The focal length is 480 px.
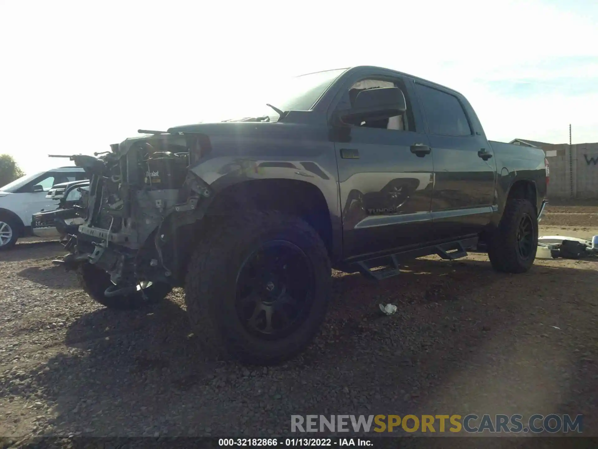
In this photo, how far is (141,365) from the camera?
3.00 meters

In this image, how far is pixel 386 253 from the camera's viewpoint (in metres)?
3.90

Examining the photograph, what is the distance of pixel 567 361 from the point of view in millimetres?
2990

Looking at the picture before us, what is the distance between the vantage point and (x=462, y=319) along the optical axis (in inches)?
150

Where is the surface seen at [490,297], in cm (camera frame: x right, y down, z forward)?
(177, 68, 443)

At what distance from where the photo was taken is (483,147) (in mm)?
4883

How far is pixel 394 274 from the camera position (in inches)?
145

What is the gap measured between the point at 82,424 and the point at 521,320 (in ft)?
10.4

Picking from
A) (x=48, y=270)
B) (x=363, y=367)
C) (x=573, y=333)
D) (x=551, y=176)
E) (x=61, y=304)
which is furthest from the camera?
(x=551, y=176)

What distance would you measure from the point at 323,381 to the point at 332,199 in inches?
46.1

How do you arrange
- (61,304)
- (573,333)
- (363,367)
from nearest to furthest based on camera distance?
1. (363,367)
2. (573,333)
3. (61,304)

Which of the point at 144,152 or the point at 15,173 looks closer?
the point at 144,152

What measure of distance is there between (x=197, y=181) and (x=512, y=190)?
420 centimetres

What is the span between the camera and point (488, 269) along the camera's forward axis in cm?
585

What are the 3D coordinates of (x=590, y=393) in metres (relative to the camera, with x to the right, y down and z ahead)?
(1.56, 0.90, 2.57)

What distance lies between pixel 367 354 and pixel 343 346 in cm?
21

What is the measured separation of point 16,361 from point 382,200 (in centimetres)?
273

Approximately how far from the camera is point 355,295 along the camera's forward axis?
455cm

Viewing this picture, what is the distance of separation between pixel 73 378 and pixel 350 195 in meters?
2.08

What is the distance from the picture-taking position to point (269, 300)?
2928 millimetres

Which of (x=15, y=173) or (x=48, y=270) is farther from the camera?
(x=15, y=173)

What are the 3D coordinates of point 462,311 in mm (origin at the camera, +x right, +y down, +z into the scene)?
(1371, 726, 4035)

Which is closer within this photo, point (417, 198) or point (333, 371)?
point (333, 371)
